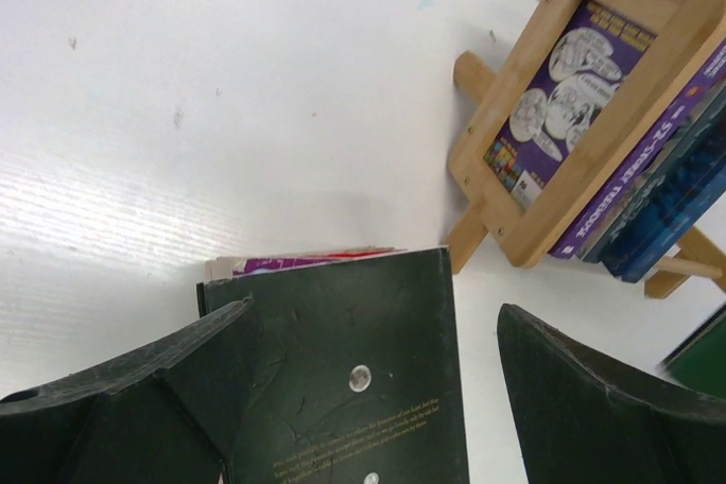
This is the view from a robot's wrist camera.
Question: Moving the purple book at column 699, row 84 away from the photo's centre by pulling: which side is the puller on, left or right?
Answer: Right.

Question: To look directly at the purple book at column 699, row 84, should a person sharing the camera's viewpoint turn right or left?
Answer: Right.

